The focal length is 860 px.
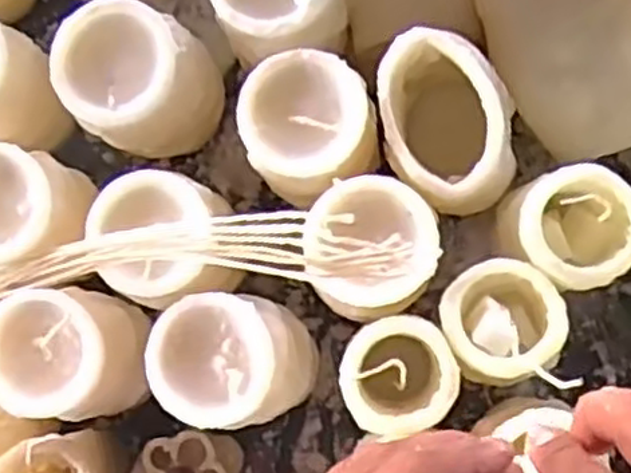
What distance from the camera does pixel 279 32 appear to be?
39.2 cm

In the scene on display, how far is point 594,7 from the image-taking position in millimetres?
427

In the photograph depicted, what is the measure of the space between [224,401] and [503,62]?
0.724 ft

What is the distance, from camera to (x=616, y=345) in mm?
469

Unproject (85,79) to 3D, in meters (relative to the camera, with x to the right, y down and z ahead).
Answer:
(-0.108, -0.073, 0.400)

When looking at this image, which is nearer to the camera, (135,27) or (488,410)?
(135,27)

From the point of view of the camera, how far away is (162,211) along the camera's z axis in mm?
397

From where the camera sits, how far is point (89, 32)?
1.308 feet

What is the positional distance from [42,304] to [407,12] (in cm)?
23.4

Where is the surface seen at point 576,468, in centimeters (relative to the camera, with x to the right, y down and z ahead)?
(9.7, 8.6, 32.2)

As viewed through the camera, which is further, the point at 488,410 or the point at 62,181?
the point at 488,410

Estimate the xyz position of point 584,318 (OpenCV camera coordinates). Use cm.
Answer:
(14.6, 4.5, 47.5)

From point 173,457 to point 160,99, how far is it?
17.8 cm

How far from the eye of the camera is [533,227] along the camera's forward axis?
37.6 cm

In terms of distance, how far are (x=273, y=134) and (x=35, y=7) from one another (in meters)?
0.21

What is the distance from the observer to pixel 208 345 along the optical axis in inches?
15.33

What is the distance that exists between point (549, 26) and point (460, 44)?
0.218 feet

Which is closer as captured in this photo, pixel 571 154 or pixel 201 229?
pixel 201 229

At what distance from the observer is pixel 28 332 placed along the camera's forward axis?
395mm

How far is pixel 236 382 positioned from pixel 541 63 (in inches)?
8.44

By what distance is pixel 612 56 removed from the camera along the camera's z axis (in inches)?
16.77
